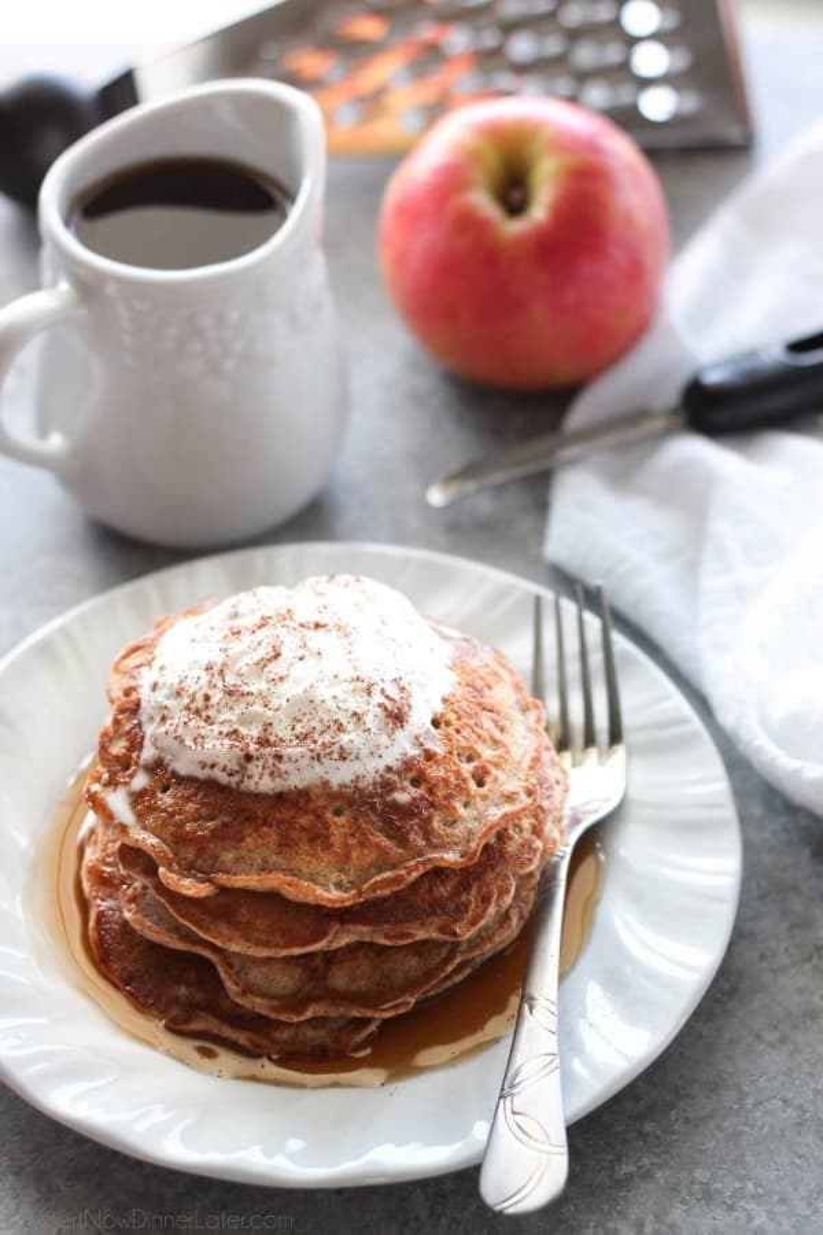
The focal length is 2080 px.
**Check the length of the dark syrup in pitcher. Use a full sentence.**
The estimate for the length of the dark syrup in pitcher is 6.4 cm.

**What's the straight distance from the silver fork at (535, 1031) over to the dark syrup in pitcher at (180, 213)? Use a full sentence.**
Going straight from the silver fork at (535, 1031) to the dark syrup in pitcher at (180, 213) covers 27.0 cm.

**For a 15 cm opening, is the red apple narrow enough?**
Yes

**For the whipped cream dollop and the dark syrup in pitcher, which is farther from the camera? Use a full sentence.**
Between the whipped cream dollop and the dark syrup in pitcher, the greater distance from the camera belongs to the dark syrup in pitcher.

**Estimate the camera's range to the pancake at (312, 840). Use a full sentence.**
The image puts the pancake at (312, 840) at a depth of 47.8 cm.

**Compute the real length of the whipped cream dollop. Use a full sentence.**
At full length, the whipped cream dollop measures close to 7.5 cm.

